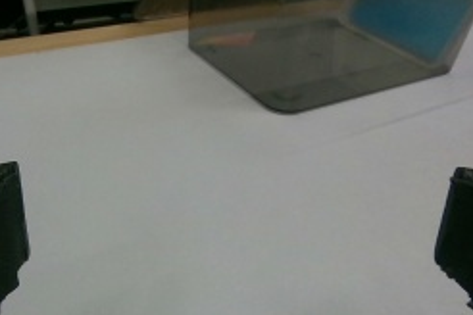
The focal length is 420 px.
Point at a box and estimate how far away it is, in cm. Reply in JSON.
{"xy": [331, 16], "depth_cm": 28.9}
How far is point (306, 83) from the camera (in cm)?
31.8
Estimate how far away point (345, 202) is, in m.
0.25
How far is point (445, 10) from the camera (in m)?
0.35
